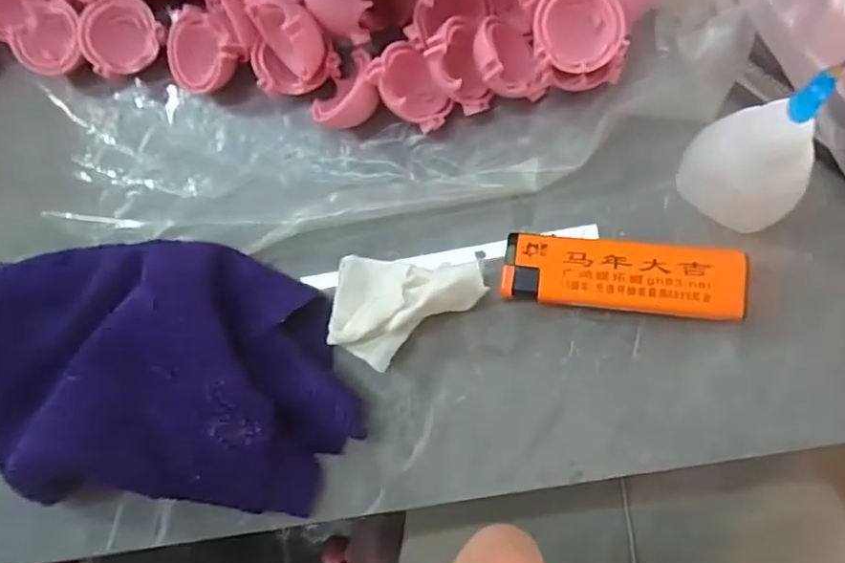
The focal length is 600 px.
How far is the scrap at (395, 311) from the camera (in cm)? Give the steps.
Endpoints: (333, 294), (485, 294)
Physical size ≈ 5.2 cm
Size in pixels = 485 - 333 = 152 px
Depth = focal length * physical size / size in pixels = 600 * 5.2 / 152 = 20.5 cm
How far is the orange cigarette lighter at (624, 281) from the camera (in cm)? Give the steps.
Endpoints: (503, 267), (747, 287)
Physical size ≈ 8.3 cm
Size in pixels = sqrt((747 - 503)^2 + (287 - 267)^2) = 245 px
Depth = focal length * physical size / size in pixels = 600 * 8.3 / 245 = 20.3 cm
